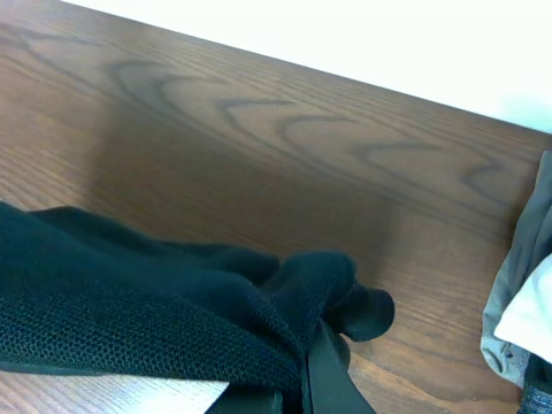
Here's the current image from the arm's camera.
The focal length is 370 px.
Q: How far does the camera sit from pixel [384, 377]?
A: About 37.1cm
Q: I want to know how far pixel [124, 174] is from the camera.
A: About 50.7cm
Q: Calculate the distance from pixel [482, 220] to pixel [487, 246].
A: About 3.1cm
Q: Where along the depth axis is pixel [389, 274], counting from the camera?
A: About 40.7cm
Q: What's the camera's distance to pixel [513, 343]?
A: About 31.4cm
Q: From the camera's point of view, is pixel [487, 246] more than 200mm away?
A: Yep
